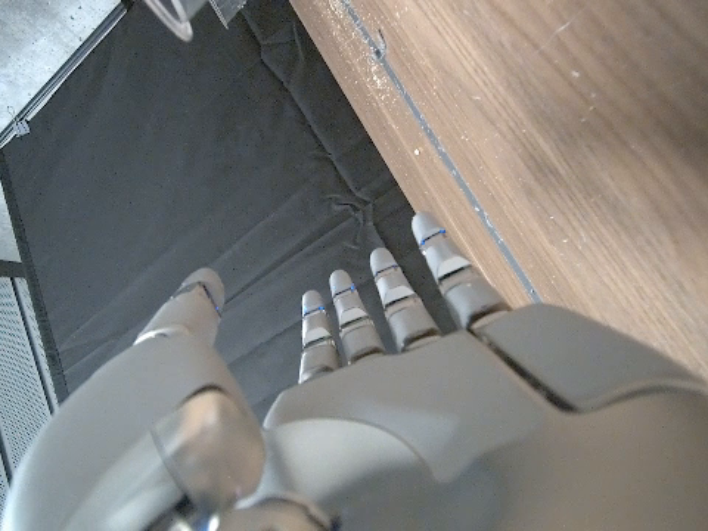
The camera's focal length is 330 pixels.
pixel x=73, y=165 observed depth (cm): 75.6
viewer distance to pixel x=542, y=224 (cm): 23.0
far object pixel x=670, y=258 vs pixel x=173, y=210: pixel x=173, y=210
